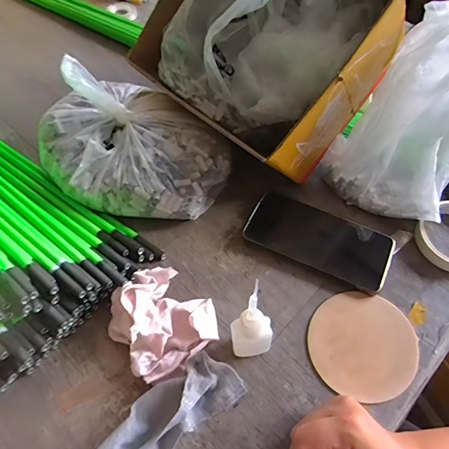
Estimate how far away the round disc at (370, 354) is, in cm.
35.5
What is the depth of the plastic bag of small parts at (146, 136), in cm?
39.6
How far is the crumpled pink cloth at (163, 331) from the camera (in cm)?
34.1
